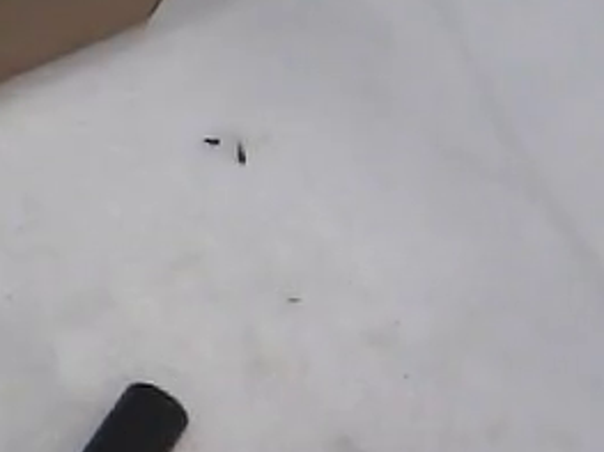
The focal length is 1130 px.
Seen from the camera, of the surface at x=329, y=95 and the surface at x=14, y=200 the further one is the surface at x=329, y=95.
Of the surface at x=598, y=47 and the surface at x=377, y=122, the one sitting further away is the surface at x=598, y=47.
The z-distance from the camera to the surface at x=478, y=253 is 13.5 inches.
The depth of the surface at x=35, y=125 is 11.5 inches.
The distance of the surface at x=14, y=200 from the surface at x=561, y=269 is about 6.7 inches.
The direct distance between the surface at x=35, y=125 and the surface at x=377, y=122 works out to 4.2 inches.
